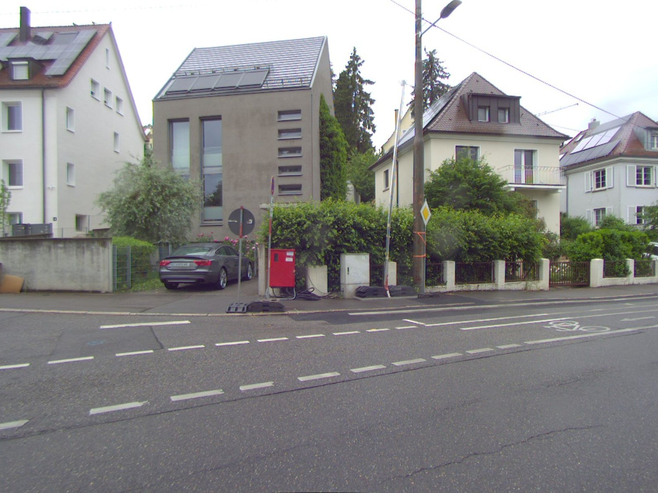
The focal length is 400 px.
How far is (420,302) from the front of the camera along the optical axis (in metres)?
10.3

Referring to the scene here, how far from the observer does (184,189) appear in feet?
51.2

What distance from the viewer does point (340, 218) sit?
38.3 ft

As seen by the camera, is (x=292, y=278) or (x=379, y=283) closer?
(x=292, y=278)

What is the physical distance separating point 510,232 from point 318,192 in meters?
9.40

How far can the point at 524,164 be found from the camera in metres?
24.1

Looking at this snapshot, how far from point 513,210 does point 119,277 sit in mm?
16577

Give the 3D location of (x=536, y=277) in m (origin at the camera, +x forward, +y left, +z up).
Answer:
(15.71, -7.98, -1.17)

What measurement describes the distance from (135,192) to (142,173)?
38.5 inches

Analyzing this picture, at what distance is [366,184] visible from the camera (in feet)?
131

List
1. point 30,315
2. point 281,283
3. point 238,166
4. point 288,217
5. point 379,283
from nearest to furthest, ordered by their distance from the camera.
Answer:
1. point 30,315
2. point 281,283
3. point 288,217
4. point 379,283
5. point 238,166

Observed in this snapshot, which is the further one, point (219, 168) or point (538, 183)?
point (538, 183)

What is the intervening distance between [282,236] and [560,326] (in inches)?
275

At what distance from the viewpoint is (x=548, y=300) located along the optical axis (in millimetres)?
11884

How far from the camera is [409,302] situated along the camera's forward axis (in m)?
10.3

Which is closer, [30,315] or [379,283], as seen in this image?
[30,315]

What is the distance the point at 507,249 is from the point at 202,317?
38.7ft

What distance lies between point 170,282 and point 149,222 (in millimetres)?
3460

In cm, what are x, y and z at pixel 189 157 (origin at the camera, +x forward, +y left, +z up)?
(1909, 663, 403)

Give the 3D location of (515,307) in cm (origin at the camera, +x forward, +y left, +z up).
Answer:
(1038, -475, -151)

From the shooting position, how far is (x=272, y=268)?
419 inches

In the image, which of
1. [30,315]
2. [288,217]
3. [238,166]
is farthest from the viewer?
[238,166]

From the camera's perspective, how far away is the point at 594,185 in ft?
111
